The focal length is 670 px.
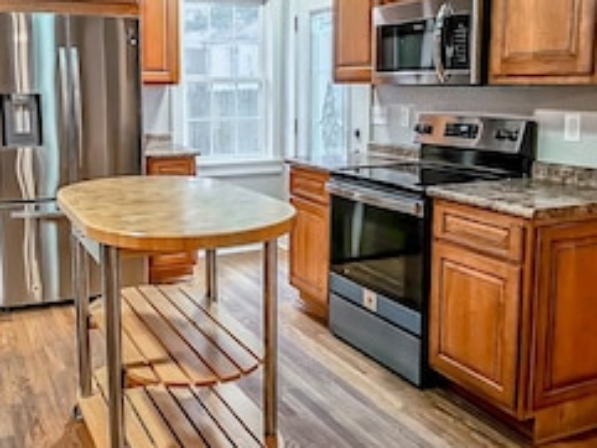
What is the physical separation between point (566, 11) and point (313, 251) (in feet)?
5.85

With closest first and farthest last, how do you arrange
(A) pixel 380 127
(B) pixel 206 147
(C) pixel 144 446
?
(C) pixel 144 446 < (A) pixel 380 127 < (B) pixel 206 147

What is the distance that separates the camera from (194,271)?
15.2ft

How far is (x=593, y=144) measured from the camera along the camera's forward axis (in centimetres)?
282

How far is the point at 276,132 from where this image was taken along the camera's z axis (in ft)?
17.3

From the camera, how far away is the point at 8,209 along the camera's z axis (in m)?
3.68

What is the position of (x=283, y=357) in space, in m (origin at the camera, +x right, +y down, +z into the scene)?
(-0.09, 0.64, 3.32)

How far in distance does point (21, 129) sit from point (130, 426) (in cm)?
197

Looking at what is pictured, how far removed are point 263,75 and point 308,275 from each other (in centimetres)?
203

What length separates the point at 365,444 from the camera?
2592 mm

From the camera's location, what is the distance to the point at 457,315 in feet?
9.03

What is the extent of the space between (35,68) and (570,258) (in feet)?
9.33

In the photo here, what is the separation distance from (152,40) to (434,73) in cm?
207

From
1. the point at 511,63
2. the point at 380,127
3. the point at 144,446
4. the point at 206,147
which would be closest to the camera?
the point at 144,446

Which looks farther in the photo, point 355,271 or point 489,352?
point 355,271

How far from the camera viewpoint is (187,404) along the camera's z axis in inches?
105

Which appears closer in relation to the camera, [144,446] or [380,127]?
[144,446]

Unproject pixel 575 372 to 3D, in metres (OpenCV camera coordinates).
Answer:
(1.01, 0.54, 2.63)

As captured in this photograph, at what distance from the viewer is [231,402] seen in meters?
2.71

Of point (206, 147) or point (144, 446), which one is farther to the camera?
point (206, 147)

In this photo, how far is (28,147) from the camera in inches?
144

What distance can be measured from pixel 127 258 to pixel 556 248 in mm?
2625

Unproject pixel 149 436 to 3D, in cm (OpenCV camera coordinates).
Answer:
(-53, 74, 237)
